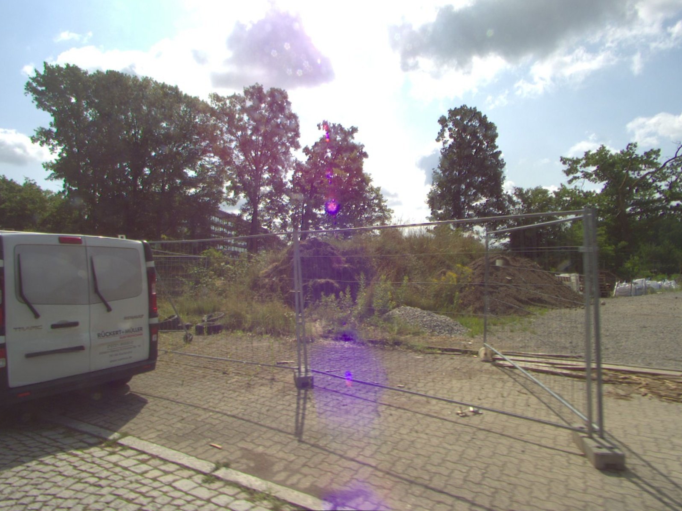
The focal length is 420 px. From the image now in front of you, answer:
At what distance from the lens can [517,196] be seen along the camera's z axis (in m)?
51.1

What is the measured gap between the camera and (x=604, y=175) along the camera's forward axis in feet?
184

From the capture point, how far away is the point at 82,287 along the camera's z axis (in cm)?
454

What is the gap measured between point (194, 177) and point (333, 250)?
167 feet

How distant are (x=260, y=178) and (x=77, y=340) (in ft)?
201

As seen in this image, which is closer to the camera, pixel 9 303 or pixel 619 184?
pixel 9 303

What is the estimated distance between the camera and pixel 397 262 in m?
13.9

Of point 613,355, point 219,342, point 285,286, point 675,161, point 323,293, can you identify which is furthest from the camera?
point 675,161

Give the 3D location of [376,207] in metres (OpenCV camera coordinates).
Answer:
(4.49, -5.91, 53.54)

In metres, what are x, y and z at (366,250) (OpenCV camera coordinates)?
(0.88, -0.17, 14.37)

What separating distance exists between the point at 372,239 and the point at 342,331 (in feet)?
24.8

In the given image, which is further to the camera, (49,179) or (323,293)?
(49,179)

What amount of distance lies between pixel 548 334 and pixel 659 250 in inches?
2513

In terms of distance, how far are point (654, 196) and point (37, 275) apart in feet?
201

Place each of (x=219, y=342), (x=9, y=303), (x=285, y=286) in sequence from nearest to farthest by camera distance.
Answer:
(x=9, y=303) → (x=219, y=342) → (x=285, y=286)

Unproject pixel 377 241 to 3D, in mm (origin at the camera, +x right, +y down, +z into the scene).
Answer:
(1342, -499, 15455)

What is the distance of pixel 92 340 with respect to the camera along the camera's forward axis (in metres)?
4.60

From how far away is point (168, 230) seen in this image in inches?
2275

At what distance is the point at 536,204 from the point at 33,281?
49.0 metres

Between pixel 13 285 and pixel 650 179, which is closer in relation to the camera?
pixel 13 285

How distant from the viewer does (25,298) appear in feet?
13.5

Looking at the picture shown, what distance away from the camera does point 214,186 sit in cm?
6626

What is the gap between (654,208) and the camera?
52287mm
